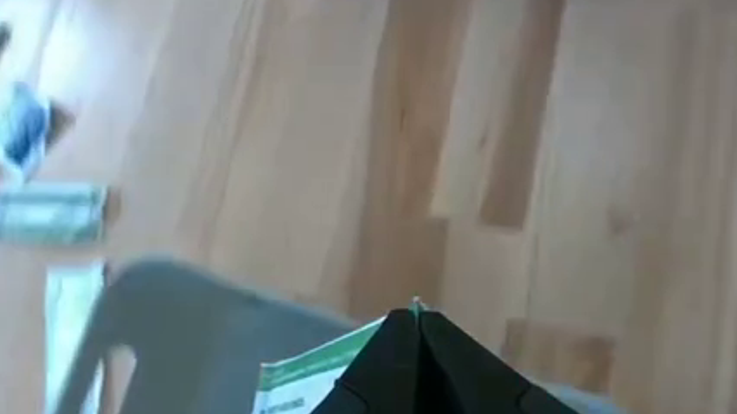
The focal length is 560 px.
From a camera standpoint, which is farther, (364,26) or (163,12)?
(163,12)

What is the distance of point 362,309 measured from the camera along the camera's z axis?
0.26 meters

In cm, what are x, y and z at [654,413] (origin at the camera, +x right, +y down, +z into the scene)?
(11.3, 8.1, 21.5)

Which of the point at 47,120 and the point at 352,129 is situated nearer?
the point at 352,129

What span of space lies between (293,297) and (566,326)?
126mm

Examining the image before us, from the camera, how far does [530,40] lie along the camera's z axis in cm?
27.4

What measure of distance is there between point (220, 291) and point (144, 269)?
48 mm

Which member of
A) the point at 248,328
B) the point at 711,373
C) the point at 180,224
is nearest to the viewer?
the point at 711,373

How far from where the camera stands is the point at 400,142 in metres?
0.28

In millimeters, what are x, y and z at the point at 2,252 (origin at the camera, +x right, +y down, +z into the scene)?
(-215, 27, 327)

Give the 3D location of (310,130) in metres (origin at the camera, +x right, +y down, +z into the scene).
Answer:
(-0.030, -0.039, 0.293)

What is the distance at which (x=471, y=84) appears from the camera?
0.28 metres

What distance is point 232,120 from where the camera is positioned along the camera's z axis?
1.014 feet

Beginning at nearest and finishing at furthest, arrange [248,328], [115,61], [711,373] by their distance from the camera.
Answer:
1. [711,373]
2. [248,328]
3. [115,61]

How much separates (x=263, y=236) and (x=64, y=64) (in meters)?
0.18

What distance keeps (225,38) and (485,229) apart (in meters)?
0.18

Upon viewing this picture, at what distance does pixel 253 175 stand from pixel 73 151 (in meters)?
0.12

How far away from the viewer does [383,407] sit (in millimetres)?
66

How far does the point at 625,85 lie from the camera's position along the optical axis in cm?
25.5

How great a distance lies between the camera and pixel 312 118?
296 millimetres

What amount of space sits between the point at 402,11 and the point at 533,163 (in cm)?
10.8

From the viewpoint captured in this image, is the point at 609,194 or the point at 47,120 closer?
the point at 609,194

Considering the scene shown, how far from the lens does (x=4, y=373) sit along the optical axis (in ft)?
0.99
